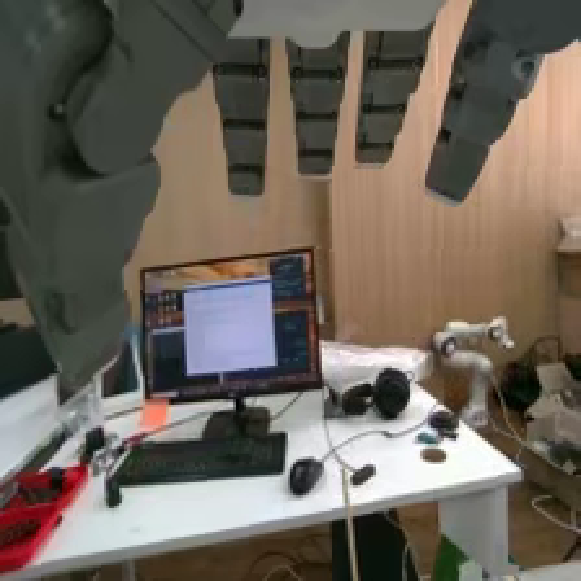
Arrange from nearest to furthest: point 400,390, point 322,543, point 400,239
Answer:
point 400,390 → point 322,543 → point 400,239

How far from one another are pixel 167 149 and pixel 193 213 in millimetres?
404

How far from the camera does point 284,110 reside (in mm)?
2697

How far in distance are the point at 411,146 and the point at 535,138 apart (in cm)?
108.8

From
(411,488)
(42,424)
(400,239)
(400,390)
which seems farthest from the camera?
(400,239)

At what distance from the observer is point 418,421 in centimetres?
99.8

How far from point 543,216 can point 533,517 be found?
1.831m

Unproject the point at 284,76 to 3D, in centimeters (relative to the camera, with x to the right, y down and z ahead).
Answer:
(-7.8, -121.4, 268.2)

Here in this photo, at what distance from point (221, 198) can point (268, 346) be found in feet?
5.930

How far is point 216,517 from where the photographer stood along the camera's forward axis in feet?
2.390

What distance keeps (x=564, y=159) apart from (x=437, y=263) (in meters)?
1.281

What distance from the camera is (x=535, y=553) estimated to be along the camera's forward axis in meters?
1.595

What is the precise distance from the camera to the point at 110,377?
2148 mm

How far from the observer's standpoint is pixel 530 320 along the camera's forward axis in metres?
2.846

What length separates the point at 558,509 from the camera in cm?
181.8

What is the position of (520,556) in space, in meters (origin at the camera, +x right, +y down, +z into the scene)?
(1.025, 0.915, 1.601)

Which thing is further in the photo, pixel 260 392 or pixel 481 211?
pixel 481 211

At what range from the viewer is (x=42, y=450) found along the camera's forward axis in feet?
3.738

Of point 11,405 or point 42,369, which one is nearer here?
point 11,405

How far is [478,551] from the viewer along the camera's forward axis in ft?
2.557

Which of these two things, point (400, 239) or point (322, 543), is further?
point (400, 239)

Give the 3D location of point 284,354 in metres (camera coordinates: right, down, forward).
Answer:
(-0.030, 0.144, 1.048)

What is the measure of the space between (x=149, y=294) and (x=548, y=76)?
10.748 ft
